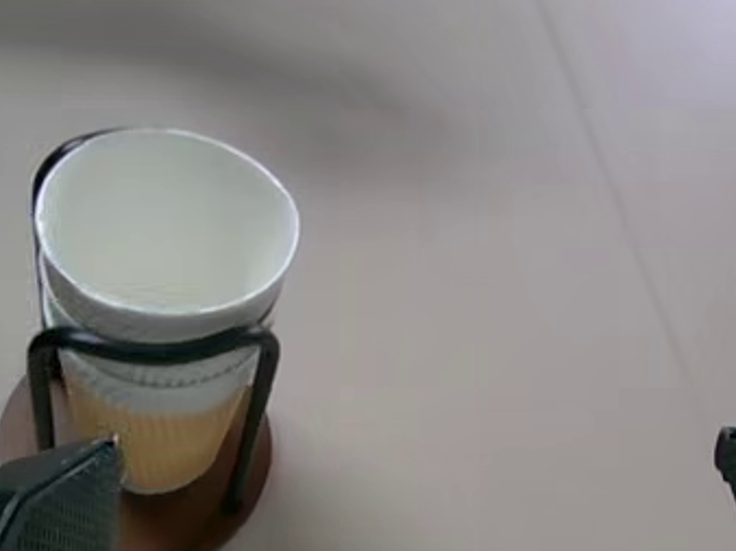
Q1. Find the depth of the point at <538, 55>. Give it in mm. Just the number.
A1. 598

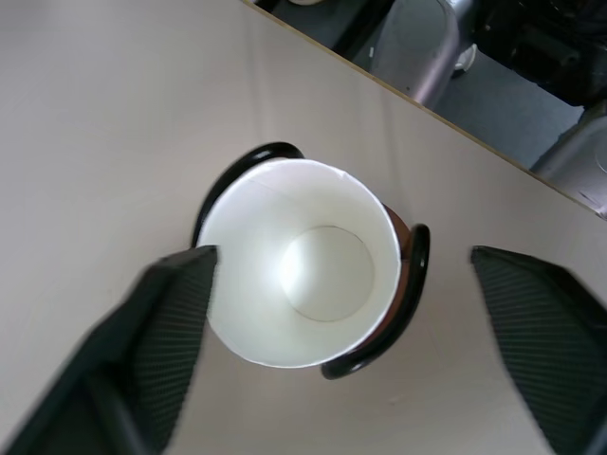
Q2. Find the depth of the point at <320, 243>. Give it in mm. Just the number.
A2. 230

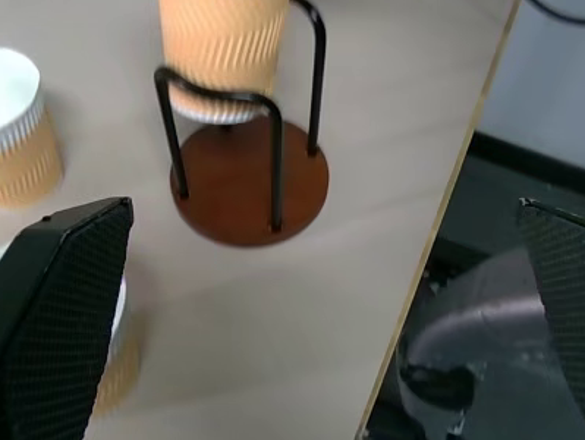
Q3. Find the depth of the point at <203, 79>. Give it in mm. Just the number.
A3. 279

